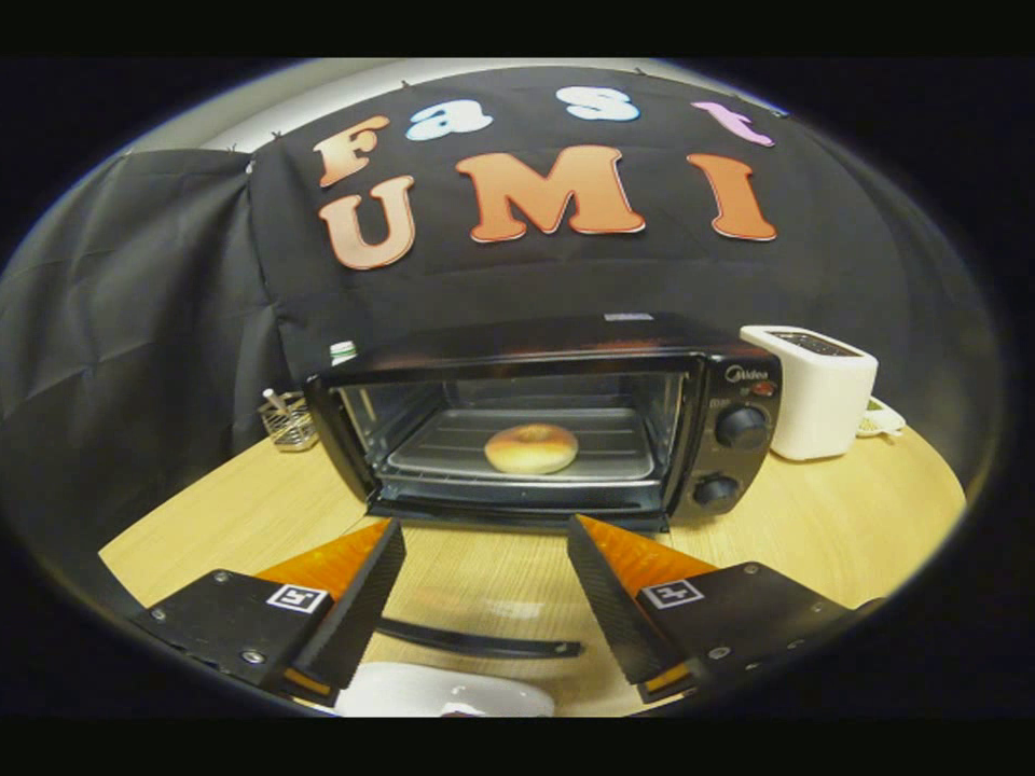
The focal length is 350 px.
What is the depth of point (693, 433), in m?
0.224
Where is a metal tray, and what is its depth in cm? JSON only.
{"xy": [445, 448], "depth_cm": 37.3}
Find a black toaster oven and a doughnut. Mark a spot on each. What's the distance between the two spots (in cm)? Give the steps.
Black toaster oven: pixel (671, 416), depth ≈ 24.5 cm
Doughnut: pixel (532, 448), depth ≈ 31.7 cm
Difference in the image plane ≈ 10.6 cm
Depth difference = 31.7 − 24.5 = 7.2 cm
Distance = √(difference in the image plane² + depth difference²) = √(10.6² + 7.2²) = 12.8 cm
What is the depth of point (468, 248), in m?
0.758
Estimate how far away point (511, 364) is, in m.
0.241
